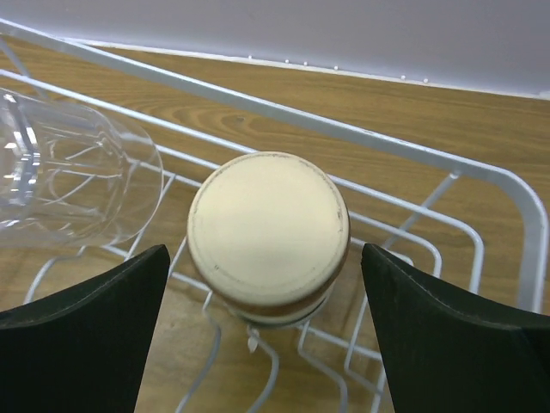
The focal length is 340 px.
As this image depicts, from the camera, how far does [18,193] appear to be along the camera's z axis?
0.423 ft

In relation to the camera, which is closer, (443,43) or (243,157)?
(243,157)

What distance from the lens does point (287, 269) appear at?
0.12 meters

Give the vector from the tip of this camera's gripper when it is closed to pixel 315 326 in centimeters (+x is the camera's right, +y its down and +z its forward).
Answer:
(3.1, 5.8, 7.3)

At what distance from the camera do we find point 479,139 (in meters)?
0.26

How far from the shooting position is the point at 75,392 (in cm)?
8.1

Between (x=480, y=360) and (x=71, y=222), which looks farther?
(x=71, y=222)

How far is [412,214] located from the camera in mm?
245

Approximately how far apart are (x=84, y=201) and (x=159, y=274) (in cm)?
5.7

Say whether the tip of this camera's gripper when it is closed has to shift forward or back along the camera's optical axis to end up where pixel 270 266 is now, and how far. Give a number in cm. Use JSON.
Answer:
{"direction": "back", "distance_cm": 2.6}

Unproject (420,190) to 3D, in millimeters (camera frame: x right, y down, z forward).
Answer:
(107, -13, 252)

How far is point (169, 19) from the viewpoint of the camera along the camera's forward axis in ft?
0.93

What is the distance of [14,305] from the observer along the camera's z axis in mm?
232

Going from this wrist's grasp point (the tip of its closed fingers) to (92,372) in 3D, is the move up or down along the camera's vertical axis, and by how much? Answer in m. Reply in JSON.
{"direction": "down", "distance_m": 0.024}

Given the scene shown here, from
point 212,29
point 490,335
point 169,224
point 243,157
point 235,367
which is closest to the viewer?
point 490,335

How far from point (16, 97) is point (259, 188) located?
0.10 metres

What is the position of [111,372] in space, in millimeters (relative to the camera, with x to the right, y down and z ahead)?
(-49, 49, 99)

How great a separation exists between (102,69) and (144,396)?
0.881 ft

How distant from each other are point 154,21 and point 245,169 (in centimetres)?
22.8

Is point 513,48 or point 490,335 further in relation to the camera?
point 513,48

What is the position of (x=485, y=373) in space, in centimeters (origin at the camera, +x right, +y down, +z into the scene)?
(3.9, 3.1, 6.2)

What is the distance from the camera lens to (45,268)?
0.780 feet

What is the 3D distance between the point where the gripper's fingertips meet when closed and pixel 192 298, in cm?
10.5

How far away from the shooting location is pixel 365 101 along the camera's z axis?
0.914 feet

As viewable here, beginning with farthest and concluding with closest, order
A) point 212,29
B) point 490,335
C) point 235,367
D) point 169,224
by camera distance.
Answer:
point 212,29, point 169,224, point 235,367, point 490,335

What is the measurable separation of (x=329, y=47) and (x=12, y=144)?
23.7cm

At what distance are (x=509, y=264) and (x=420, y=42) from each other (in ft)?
0.58
